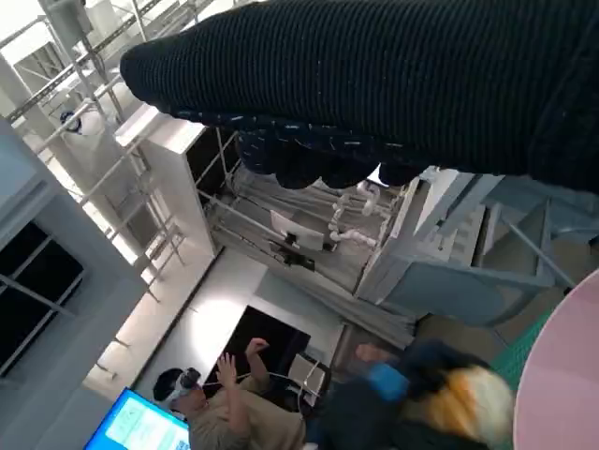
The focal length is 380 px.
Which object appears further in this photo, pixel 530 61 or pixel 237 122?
pixel 237 122

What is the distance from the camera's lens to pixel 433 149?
7.5 centimetres

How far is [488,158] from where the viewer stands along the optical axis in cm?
7.2

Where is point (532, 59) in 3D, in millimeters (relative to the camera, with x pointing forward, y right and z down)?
(62, 39, -27)

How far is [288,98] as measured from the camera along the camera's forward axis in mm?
81

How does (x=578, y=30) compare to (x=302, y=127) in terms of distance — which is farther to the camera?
(x=302, y=127)

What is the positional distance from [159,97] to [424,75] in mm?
62

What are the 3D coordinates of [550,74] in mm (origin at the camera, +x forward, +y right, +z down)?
(61, 41, -24)

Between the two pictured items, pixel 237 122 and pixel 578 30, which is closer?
pixel 578 30

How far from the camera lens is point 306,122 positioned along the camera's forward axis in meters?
0.082

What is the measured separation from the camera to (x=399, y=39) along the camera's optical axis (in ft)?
0.233

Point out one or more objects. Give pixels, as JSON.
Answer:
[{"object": "blue screen", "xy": [131, 427]}, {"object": "person", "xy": [220, 412]}]

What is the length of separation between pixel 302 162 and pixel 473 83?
0.241 ft

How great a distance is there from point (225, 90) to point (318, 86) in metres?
0.022

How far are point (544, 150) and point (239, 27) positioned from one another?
6.5 centimetres

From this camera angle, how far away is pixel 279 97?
0.081 metres

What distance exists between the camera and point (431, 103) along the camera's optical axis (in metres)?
0.071

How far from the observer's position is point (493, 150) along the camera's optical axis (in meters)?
0.070
